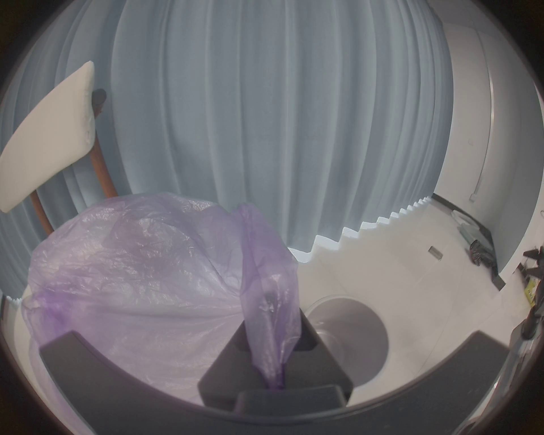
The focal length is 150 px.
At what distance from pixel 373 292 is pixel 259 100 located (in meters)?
0.86

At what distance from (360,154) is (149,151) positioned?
0.72 m

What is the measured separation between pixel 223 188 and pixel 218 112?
7.93 inches

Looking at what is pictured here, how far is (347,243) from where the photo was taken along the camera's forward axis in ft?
2.71

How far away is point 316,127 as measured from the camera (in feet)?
1.39

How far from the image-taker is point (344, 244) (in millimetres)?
818

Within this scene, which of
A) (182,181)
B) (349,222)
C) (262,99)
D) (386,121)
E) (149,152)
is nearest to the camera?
(149,152)

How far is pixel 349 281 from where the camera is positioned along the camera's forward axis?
2.001 feet

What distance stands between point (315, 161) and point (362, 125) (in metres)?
0.26

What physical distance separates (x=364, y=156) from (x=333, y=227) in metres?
0.38

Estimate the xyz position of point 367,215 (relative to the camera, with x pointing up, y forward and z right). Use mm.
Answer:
(16, 891, 646)

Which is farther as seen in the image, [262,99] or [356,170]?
[356,170]

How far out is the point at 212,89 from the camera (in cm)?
25.3

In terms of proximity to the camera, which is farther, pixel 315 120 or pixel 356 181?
pixel 356 181

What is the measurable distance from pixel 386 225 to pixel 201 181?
1.22 metres

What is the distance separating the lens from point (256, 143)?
41.1cm

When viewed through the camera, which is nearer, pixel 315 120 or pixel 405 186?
pixel 315 120

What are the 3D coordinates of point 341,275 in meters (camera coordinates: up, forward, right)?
(-0.277, 0.640, 0.334)

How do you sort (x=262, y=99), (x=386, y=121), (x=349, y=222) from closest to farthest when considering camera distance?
1. (x=262, y=99)
2. (x=386, y=121)
3. (x=349, y=222)

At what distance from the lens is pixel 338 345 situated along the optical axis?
359 millimetres

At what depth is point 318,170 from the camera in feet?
1.64

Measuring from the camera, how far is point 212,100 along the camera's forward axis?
10.46 inches

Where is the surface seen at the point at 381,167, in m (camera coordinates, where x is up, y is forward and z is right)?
(0.263, 0.625, 0.560)
